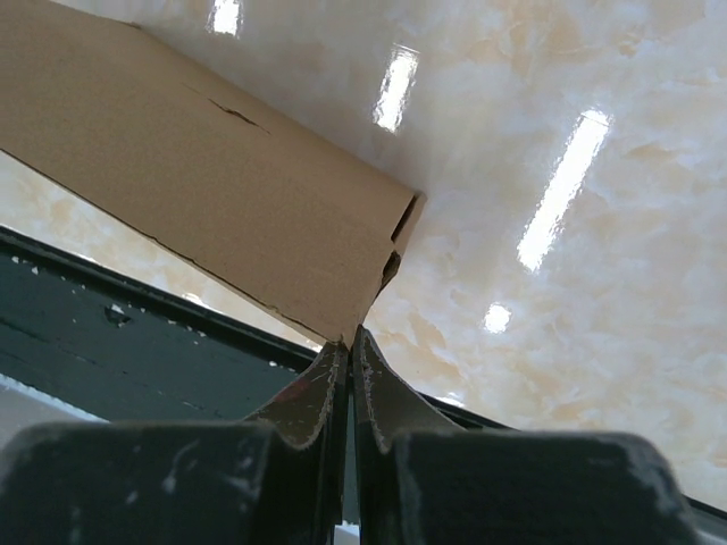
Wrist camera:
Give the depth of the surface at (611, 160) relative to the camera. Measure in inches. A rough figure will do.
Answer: Somewhere near 8 in.
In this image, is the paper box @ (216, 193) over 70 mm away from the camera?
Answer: yes
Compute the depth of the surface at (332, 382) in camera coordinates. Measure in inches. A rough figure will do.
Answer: Around 4 in.
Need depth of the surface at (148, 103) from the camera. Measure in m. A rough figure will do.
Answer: 0.16 m or so.
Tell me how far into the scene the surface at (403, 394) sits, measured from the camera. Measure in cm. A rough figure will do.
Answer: Estimated at 9 cm.
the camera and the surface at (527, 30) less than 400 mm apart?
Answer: yes
